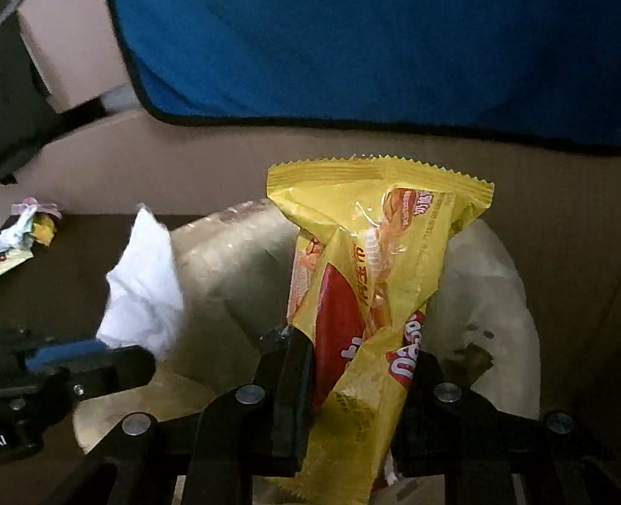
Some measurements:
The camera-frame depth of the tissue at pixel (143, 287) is 16.5cm.
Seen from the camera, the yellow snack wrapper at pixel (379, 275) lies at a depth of 9.5cm.
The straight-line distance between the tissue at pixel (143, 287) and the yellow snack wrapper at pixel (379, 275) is 11.9cm.
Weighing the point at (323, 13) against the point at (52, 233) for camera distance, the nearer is the point at (323, 13).
